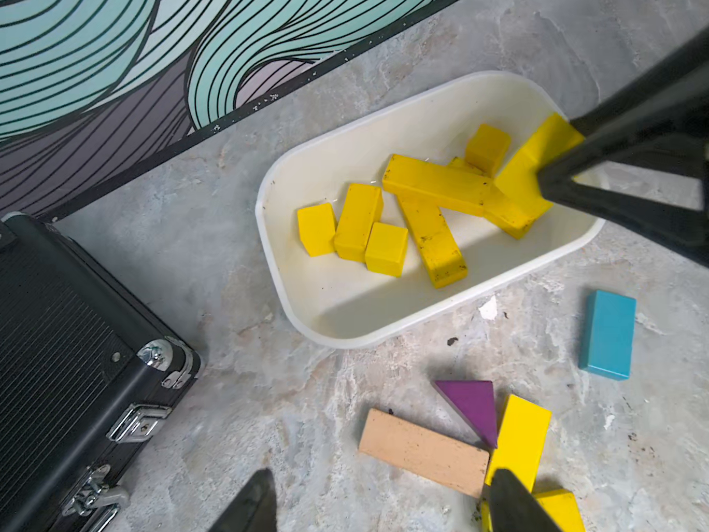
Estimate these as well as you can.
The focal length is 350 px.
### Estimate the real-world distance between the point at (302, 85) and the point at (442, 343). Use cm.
32.5 cm

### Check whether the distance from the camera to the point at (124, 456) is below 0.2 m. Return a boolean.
false

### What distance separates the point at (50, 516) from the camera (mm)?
235 mm

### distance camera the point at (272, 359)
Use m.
0.300 m

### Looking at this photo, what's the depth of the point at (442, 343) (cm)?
27.9 cm

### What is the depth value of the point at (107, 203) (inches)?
15.5 in

